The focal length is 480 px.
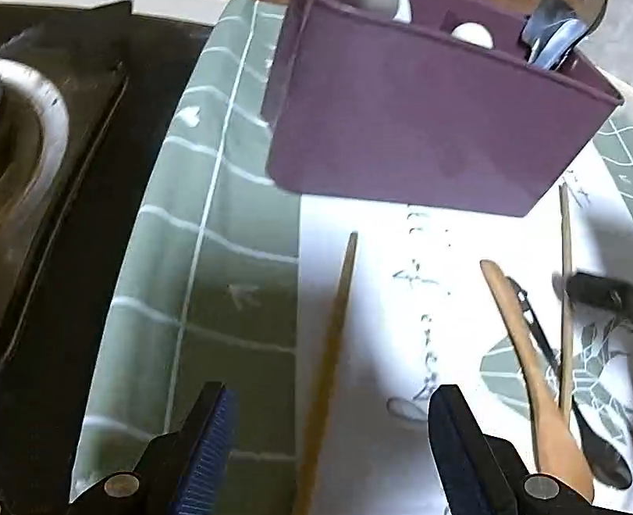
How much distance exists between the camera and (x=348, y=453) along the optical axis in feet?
0.582

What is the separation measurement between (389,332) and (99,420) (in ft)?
0.435

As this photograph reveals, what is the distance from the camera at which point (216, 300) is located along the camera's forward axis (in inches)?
7.80

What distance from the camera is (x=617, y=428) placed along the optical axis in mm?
220

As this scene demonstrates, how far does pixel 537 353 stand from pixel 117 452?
20.8 centimetres

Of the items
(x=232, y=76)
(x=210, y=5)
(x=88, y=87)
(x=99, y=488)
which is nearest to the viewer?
(x=99, y=488)

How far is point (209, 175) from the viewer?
22.9 cm

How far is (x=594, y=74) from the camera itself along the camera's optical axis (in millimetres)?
244

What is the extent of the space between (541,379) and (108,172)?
0.793 feet

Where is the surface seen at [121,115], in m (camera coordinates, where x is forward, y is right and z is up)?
(0.245, -0.109, 0.080)

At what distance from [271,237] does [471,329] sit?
11.0 cm

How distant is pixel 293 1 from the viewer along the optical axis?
21.2 centimetres

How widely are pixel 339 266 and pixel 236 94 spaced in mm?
126

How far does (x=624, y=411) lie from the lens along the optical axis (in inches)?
9.00

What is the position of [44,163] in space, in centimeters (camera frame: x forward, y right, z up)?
(20.6, -13.4, 4.7)

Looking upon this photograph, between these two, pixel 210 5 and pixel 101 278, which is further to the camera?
pixel 210 5

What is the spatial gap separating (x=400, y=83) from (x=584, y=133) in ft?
0.407

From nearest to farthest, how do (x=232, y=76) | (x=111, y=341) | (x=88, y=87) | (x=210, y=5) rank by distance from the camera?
1. (x=111, y=341)
2. (x=88, y=87)
3. (x=232, y=76)
4. (x=210, y=5)

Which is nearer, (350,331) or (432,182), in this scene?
(350,331)

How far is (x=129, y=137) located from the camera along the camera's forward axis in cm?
23.7

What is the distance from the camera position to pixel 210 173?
230 millimetres

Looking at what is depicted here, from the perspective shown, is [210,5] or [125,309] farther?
[210,5]

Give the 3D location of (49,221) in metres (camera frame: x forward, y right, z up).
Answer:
(0.186, -0.117, 0.016)
